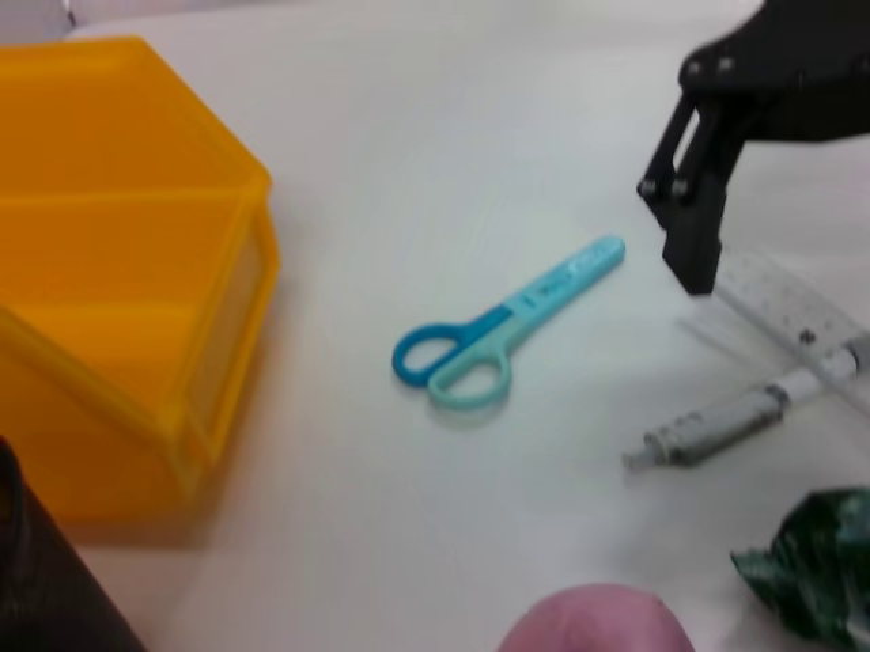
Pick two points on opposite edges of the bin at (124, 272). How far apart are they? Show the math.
Real size: about 17.7 cm
Edges: (140, 40), (140, 531)
Size in the image = 531 - 40 = 491 px
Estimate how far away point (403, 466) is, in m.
0.303
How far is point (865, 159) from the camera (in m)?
0.409
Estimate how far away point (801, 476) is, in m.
0.283
